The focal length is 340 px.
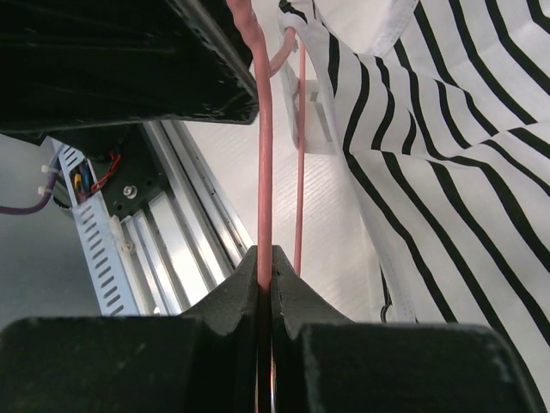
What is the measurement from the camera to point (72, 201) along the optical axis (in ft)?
1.219

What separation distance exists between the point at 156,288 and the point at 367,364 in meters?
0.295

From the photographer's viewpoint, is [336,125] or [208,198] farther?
[208,198]

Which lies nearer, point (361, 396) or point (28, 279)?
point (361, 396)

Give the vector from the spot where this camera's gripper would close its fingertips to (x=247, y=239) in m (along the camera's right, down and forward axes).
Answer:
(-0.019, 0.005, 0.132)

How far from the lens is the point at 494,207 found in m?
0.154

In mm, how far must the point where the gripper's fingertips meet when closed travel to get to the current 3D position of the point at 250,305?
64

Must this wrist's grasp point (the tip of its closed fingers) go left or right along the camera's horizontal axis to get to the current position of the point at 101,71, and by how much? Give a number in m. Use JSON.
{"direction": "left", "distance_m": 0.044}

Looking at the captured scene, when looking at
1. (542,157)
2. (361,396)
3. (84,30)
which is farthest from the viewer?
(542,157)

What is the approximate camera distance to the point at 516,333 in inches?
6.58

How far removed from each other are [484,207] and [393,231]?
0.150 feet

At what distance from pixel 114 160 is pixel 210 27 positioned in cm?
29.8

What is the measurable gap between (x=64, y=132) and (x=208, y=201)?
0.151 m

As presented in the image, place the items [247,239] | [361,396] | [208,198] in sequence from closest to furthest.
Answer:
[361,396] < [247,239] < [208,198]

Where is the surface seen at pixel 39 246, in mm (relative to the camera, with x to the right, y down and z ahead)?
(-263, 41, 373)

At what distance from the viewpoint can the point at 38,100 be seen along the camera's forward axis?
91 mm

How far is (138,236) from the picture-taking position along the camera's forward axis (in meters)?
0.323

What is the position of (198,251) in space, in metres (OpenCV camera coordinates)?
(-0.067, 0.037, 0.296)

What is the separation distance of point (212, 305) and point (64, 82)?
0.243 feet

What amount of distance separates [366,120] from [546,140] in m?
0.086

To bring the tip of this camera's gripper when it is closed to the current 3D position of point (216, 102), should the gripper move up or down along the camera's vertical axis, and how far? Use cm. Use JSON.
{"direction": "up", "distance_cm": 5.5}

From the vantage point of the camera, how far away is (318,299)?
0.300 feet

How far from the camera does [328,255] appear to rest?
0.820ft

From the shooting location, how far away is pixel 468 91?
0.207m

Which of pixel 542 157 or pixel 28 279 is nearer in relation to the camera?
pixel 542 157

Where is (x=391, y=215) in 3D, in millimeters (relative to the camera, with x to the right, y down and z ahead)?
(63, 3, 183)

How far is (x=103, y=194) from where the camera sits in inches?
13.57
